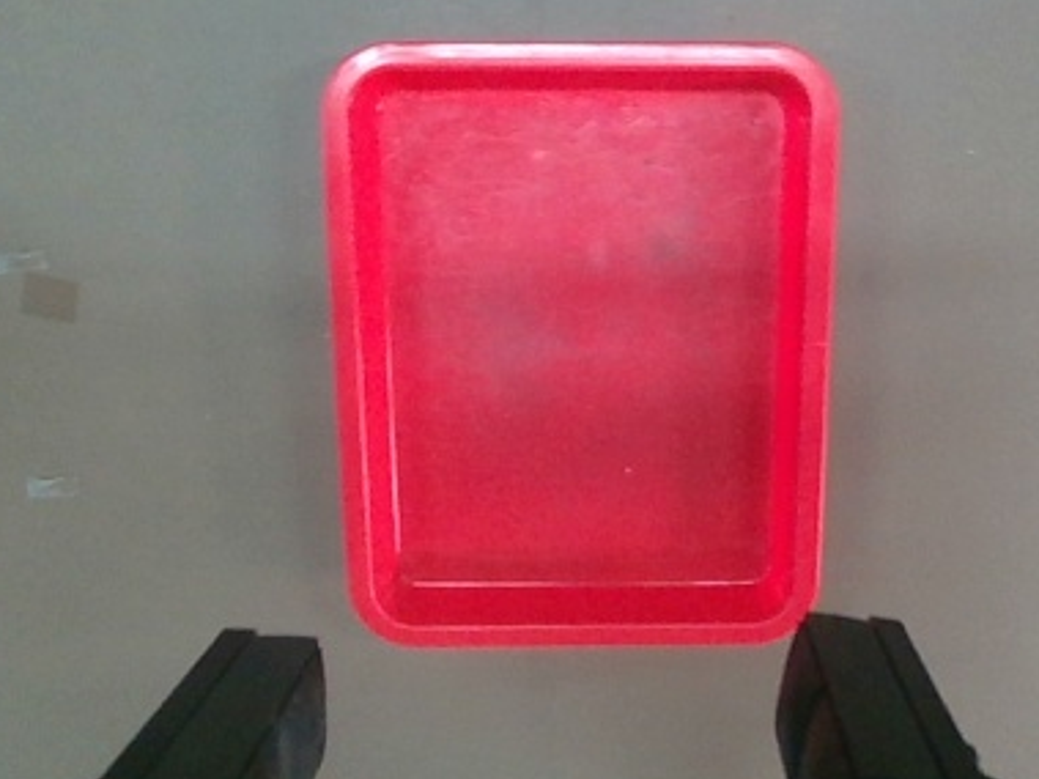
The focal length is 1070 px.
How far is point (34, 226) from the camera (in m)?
0.580
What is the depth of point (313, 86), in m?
0.568
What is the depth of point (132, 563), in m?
0.621
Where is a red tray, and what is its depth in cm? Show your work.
Position in the image: (582, 234)
Endpoints: (581, 48), (581, 643)
Size in the image = 643 - 48 = 595 px
True size ~ 32.9 cm
Distance = focal length * true size / size in the image = 1070 * 32.9 / 595 = 59.2 cm
